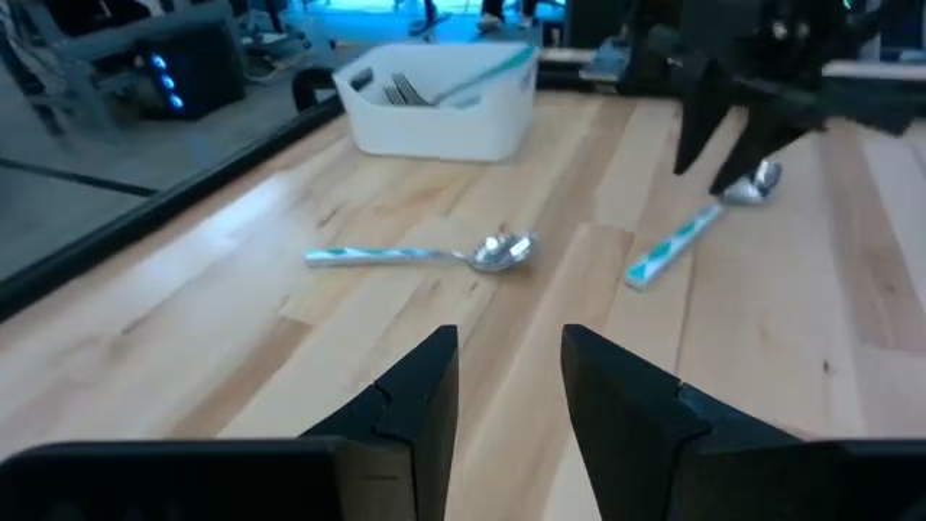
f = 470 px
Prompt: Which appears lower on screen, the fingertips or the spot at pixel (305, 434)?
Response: The spot at pixel (305, 434).

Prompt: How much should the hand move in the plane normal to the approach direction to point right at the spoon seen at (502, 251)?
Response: 1.5 centimeters right; 5.2 centimeters down.

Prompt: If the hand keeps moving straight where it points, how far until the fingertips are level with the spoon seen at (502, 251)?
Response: 22.9 centimeters.

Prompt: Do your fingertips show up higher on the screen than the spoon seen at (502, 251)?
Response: No.

